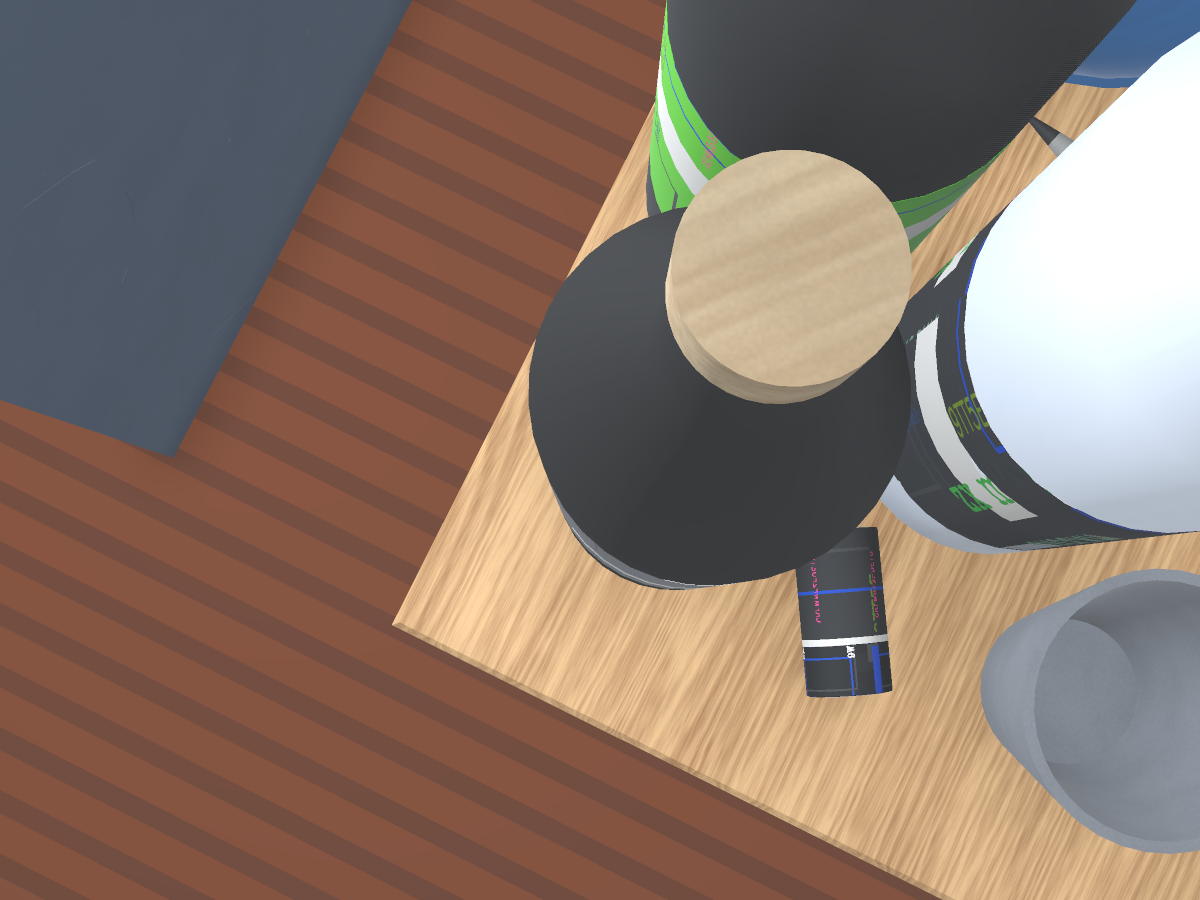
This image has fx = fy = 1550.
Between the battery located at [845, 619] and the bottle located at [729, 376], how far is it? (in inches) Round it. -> My estimate is 11 inches.
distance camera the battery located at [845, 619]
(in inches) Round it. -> Approximately 18 inches.
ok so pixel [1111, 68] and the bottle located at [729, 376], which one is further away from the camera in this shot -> It's pixel [1111, 68].
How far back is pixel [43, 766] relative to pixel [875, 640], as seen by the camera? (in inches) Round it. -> I'd say 27 inches.
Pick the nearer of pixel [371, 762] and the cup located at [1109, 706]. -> That's the cup located at [1109, 706].
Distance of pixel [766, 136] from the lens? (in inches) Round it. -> It's roughly 13 inches from the lens.
